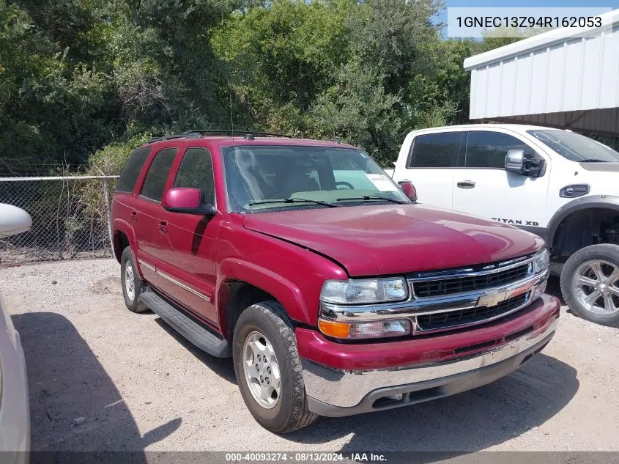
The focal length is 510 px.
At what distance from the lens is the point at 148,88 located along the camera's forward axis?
12914mm

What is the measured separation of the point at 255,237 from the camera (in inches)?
129

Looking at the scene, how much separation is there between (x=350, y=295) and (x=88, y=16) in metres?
13.5

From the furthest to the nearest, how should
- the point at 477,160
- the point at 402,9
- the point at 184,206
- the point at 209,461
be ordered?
the point at 402,9, the point at 477,160, the point at 184,206, the point at 209,461

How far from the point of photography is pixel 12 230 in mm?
2762

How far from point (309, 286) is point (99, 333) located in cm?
346

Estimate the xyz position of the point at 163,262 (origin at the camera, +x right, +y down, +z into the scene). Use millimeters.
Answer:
(-1337, 275, 4691)

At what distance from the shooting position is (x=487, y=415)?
3594 mm

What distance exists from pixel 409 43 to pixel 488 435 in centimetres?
1742

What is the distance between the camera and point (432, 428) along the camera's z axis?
342cm

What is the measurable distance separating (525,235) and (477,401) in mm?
1284

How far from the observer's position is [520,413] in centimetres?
363

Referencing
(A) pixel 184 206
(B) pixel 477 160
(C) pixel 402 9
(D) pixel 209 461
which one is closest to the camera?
(D) pixel 209 461

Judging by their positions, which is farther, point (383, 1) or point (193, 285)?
point (383, 1)

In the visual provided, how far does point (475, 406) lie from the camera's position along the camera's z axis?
12.2ft

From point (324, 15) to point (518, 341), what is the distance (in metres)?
22.3

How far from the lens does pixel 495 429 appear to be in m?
3.41

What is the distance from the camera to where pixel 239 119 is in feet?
57.3

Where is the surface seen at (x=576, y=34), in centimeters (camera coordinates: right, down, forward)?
(513, -378, 982)

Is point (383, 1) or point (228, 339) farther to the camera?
point (383, 1)

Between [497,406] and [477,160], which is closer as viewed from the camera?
[497,406]

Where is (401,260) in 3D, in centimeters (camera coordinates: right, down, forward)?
(50, 16, 278)

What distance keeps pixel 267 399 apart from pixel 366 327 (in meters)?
0.96
